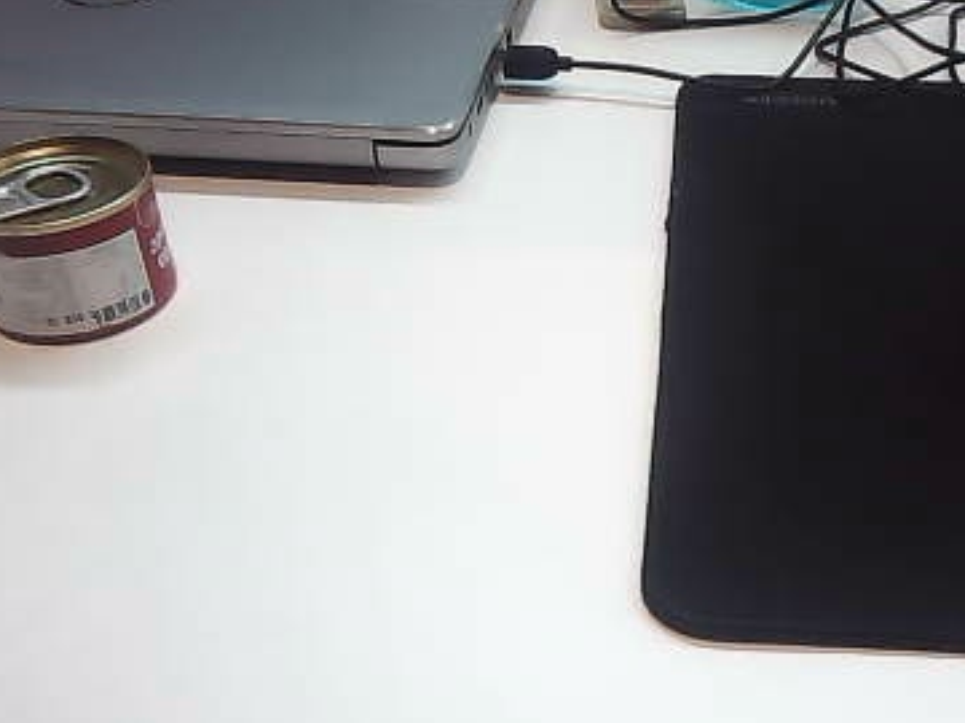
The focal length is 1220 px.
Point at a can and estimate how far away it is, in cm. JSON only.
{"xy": [57, 223], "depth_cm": 32.5}
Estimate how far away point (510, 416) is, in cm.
32.0
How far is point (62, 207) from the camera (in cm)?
33.3
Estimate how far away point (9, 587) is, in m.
0.272
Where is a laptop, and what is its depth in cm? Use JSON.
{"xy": [237, 36], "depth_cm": 46.2}
